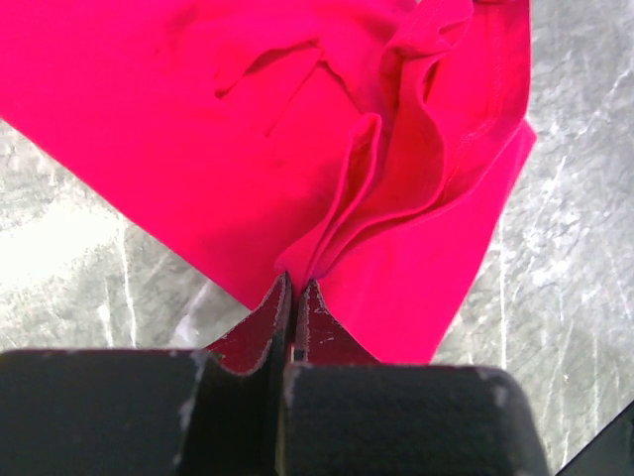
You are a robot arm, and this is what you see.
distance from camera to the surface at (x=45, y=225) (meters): 0.198
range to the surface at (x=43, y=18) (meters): 0.194
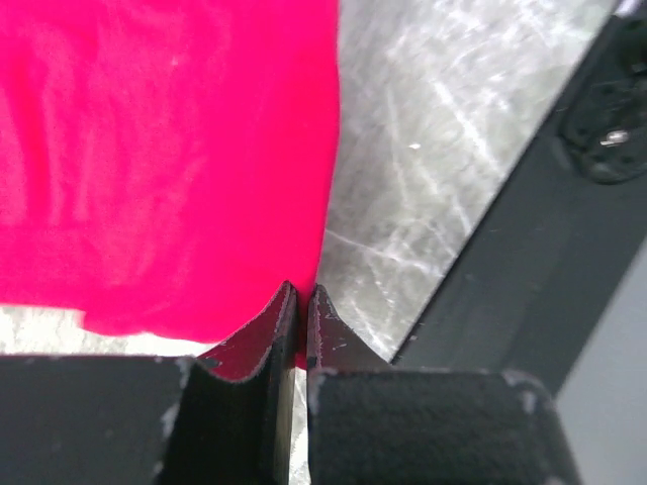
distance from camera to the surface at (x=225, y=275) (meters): 0.289
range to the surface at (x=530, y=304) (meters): 0.301
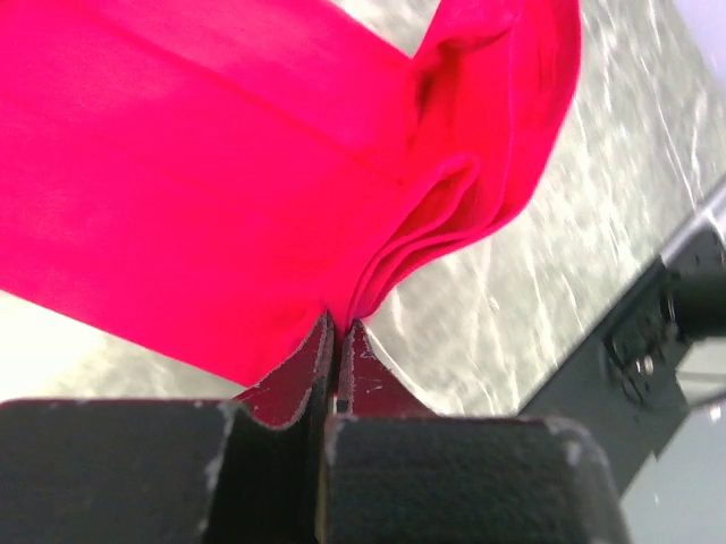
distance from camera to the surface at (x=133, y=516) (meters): 0.029
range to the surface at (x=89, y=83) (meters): 0.238
